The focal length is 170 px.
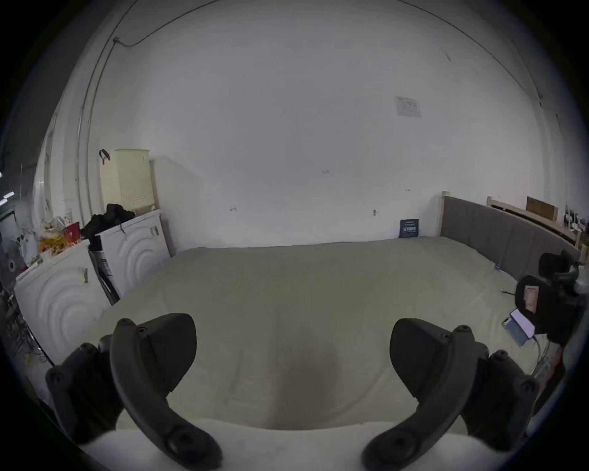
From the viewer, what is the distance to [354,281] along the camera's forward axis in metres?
0.680

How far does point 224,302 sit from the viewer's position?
602 mm

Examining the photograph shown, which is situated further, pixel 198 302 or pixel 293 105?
pixel 293 105

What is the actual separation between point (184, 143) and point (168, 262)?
0.866 m

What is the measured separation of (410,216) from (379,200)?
29.7 cm

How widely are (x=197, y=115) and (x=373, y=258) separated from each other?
4.956 ft

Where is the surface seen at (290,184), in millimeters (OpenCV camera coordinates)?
(-28, -334, 1087)

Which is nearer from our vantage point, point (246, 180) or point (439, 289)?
point (439, 289)

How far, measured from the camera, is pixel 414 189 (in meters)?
1.048

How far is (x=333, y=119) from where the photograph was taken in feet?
3.072

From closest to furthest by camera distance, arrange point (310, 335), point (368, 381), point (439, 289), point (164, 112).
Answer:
point (368, 381)
point (310, 335)
point (439, 289)
point (164, 112)

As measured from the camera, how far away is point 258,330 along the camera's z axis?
1.548 feet

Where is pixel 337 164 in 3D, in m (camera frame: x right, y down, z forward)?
(0.273, -0.461, 1.034)

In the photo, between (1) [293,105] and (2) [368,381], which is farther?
(1) [293,105]

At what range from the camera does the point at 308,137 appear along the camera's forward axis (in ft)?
3.236

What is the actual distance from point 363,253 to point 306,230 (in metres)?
0.417

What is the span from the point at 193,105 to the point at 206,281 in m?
1.241

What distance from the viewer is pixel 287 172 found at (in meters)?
1.064

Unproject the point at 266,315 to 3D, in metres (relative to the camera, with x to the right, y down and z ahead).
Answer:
(-0.095, 0.262, 0.533)

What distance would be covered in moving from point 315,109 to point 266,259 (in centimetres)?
98.9

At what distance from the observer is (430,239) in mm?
989

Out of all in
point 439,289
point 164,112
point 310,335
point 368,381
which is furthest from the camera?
point 164,112

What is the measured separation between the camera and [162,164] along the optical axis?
3.453ft
